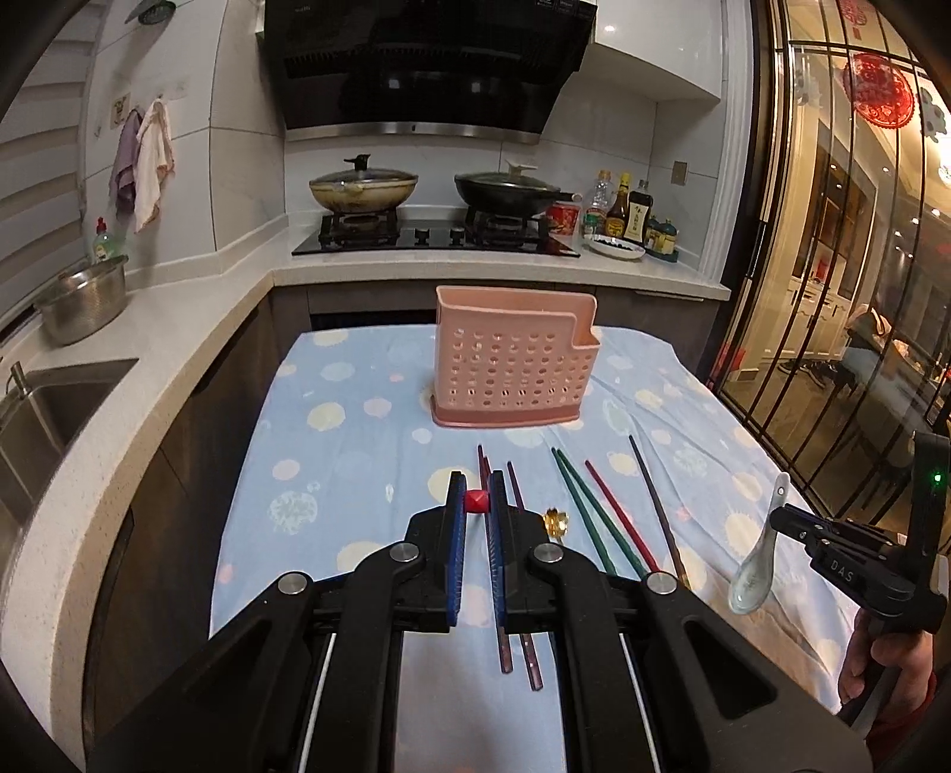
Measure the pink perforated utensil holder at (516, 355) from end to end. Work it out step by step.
True span: about 15.9 cm
Edges: (513, 426), (519, 289)
Apparent span = sqrt((519 - 513)^2 + (426 - 289)^2) = 137 px
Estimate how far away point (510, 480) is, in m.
0.36
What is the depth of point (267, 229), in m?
0.93
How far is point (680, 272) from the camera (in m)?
1.01
